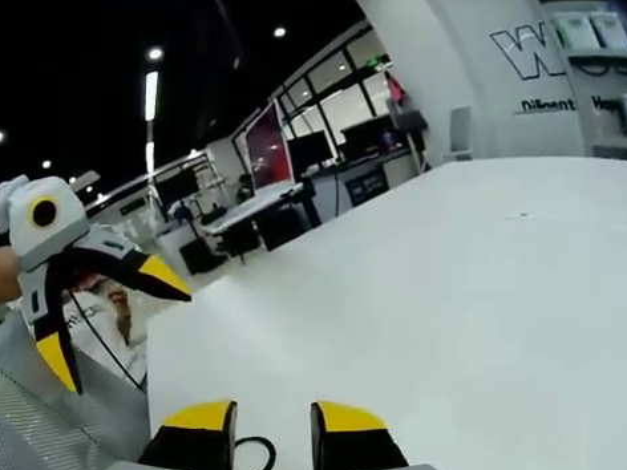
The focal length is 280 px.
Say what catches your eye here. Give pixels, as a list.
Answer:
- loose black rubber ring [251, 460]

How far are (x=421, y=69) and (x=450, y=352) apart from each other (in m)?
2.507

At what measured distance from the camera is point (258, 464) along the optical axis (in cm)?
14.9

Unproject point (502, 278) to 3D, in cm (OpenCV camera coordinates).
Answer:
(21.7, 4.1, 26.3)

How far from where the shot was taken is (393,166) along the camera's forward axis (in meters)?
2.267

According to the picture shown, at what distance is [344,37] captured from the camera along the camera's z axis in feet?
9.437

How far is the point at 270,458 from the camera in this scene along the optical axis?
0.150 m

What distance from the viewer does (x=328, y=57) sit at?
3.326m

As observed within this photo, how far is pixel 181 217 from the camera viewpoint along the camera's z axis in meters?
3.178

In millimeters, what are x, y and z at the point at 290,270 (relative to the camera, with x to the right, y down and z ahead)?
(-42, 65, 511)

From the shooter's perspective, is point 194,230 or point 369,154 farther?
point 194,230

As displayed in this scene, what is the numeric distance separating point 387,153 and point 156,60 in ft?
7.752

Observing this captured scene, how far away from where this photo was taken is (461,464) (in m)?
0.106

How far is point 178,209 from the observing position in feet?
10.296

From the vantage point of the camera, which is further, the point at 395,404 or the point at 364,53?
the point at 364,53

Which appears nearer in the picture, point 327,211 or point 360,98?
point 327,211

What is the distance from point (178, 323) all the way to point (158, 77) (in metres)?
2.806

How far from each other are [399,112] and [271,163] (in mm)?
1951
